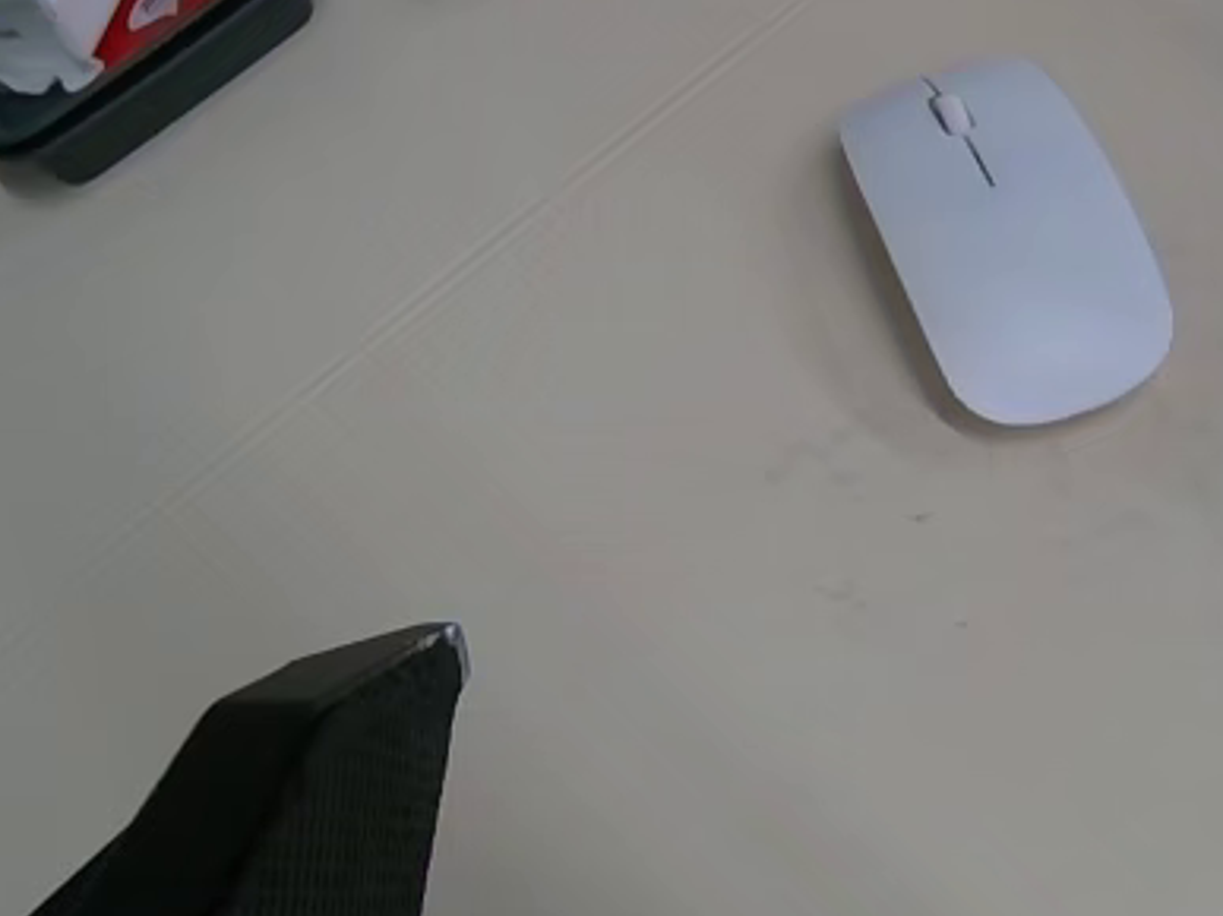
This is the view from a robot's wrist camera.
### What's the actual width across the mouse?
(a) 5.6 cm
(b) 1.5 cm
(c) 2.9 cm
a

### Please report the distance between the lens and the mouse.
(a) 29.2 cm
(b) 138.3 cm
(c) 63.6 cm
a

